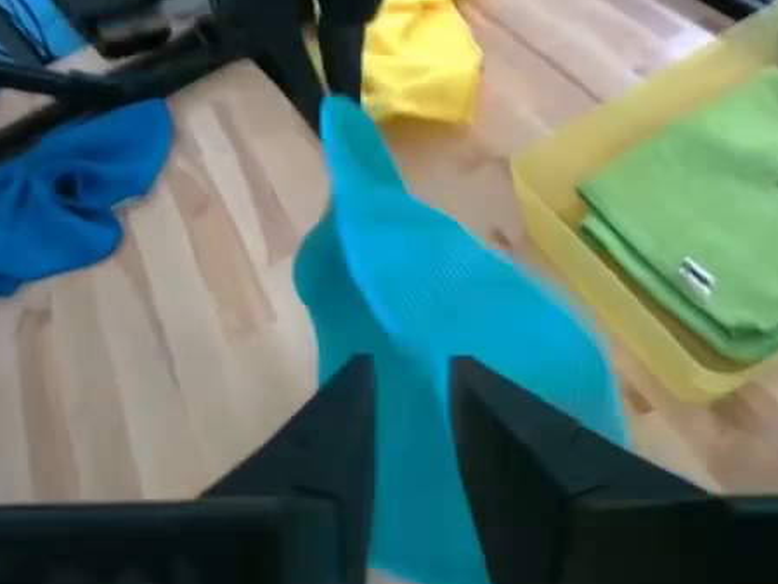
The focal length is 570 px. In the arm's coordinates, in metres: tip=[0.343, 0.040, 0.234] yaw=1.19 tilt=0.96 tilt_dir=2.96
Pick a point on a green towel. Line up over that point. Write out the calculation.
Green towel: pixel (758, 215)
Spot straight below the gripper: (513, 553)
Error right in the image: about 0.179 m
Error up in the image: about 0.188 m
Image right, in the arm's axes = (cos(yaw), sin(yaw)) = (cos(1.19), sin(1.19)) = (0.372, 0.928)
Image up, in the arm's axes = (-sin(yaw), cos(yaw)) = (-0.928, 0.372)
Move = error right * image right + error up * image up = 0.179 * (0.372, 0.928) + 0.188 * (-0.928, 0.372) = (-0.108, 0.236) m
Goal = tip + move = (0.343, 0.040) + (-0.108, 0.236) = (0.235, 0.276) m
Distance to move = sqrt((-0.108)^2 + 0.236^2) = 0.260 m
Lined up before the move (within 0.02 m)? 0.260 >= 0.02, so no
